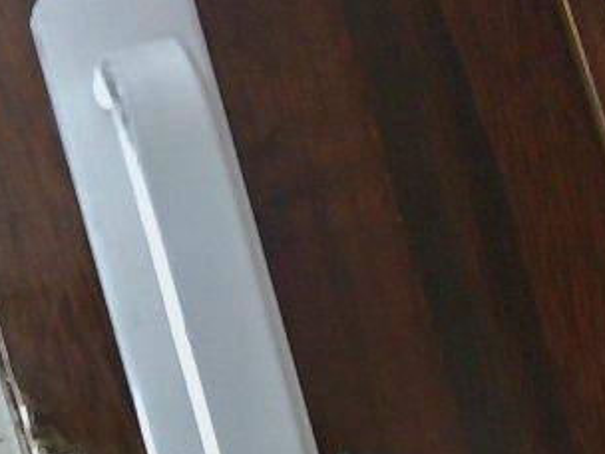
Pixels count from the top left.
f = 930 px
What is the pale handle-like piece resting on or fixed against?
It is against a dark brown surface that looks like wood.
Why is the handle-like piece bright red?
It isn't red; it's silvery white.
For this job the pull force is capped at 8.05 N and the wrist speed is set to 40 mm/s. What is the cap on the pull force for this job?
The pull force is capped at 8.05 N.
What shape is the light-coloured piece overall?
It is a long, straight, narrow strip with a raised bar along it.
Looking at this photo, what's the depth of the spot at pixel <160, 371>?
153 mm
